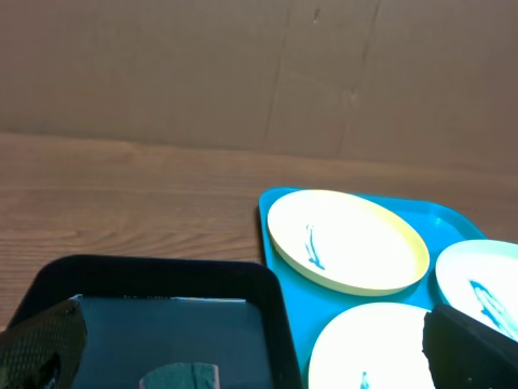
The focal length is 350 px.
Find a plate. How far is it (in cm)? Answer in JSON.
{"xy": [349, 244], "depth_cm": 41.9}
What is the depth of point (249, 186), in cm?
51.3
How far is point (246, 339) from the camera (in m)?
0.280
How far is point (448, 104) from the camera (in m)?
0.654
